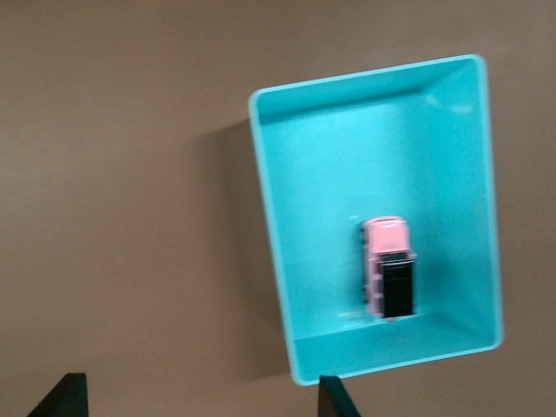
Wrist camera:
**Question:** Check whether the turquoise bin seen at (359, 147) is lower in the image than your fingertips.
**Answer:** No.

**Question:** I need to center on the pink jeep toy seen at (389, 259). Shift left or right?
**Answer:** Right.

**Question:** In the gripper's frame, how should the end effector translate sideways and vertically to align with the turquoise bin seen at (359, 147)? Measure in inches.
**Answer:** 6.9 inches to the right, 5.5 inches up.

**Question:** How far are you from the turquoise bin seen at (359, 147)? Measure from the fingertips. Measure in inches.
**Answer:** Roughly 16.4 inches.

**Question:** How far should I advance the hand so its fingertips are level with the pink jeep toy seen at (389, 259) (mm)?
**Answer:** Roughly 316 millimeters.

